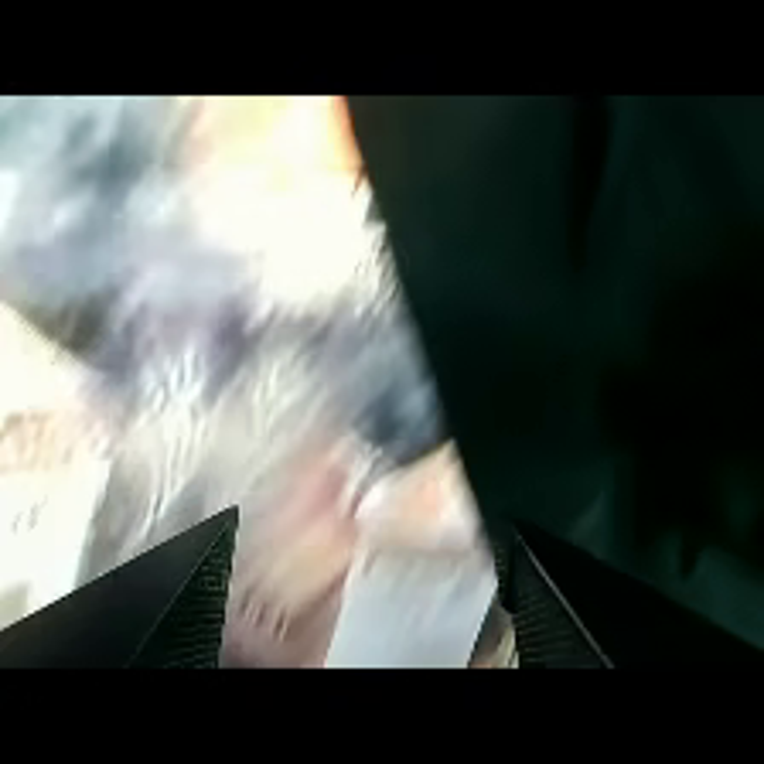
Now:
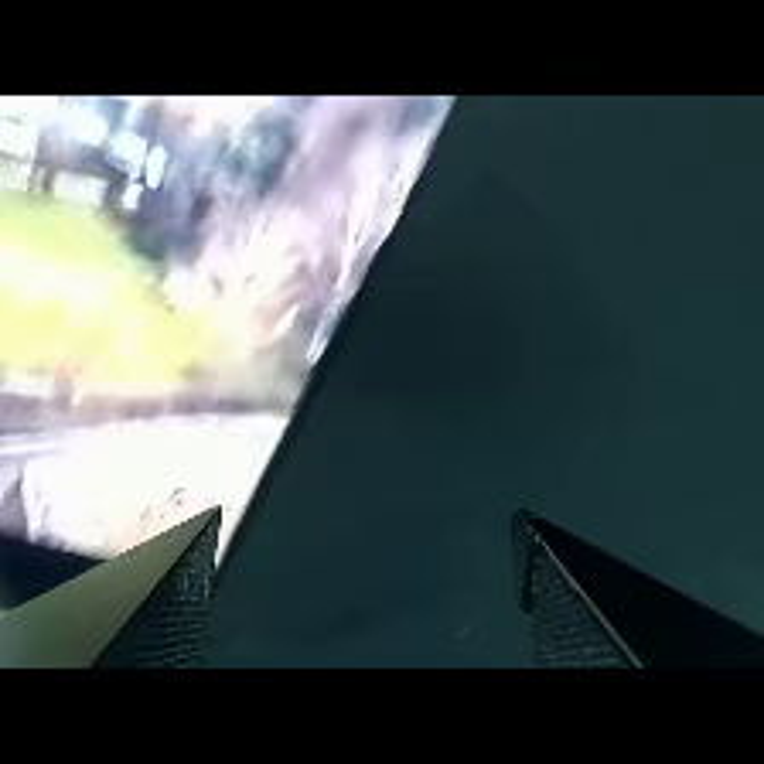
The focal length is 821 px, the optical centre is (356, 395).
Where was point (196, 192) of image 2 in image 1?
out of view
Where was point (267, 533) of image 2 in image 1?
out of view
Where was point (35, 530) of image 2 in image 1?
out of view
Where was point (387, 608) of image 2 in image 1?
out of view
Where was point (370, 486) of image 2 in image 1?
out of view
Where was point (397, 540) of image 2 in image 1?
out of view
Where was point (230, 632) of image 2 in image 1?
out of view
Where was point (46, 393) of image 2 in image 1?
out of view
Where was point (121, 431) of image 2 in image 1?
out of view
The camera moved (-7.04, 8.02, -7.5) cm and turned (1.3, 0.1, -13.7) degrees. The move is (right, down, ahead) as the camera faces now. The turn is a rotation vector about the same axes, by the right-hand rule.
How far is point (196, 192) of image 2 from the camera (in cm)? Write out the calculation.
Same point in image 1: out of view, so can't triangulate
Depth: about 23.5 cm
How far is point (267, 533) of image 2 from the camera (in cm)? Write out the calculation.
Same point in image 1: out of view, so can't triangulate
Depth: about 30.5 cm
